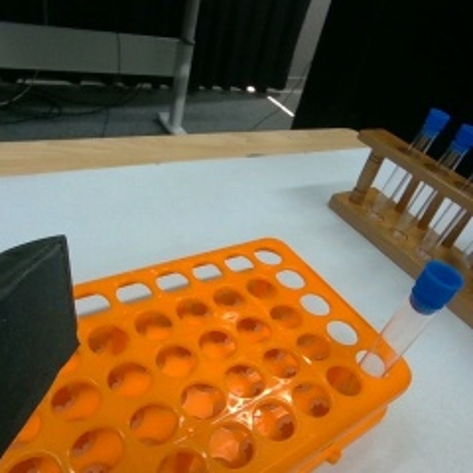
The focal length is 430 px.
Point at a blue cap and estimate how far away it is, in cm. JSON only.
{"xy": [438, 284], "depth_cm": 17.1}
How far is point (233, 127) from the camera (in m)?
2.151
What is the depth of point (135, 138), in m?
0.502
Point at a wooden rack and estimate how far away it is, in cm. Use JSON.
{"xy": [351, 203], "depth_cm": 42.6}
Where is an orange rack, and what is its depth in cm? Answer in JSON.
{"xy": [211, 381], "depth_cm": 18.8}
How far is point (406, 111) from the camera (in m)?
1.234
